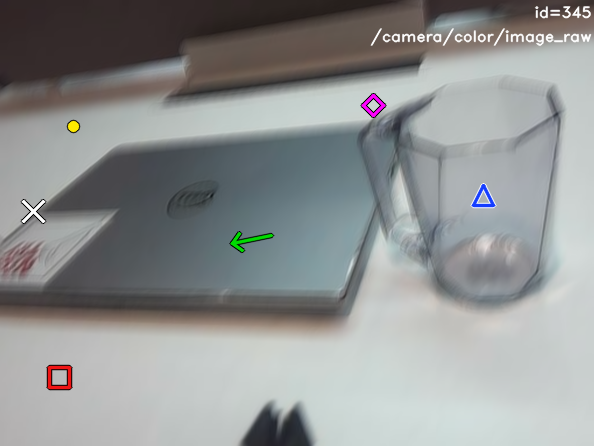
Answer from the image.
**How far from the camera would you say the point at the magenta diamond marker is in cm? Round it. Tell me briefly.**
Looks like 57 cm.

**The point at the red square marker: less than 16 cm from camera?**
No.

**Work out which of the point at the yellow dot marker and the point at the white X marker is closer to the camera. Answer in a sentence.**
The closer one is the point at the white X marker.

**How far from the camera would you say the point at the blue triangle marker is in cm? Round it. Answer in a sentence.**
It's roughly 25 cm from the lens.

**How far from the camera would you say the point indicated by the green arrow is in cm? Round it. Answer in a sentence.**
That's 37 cm.

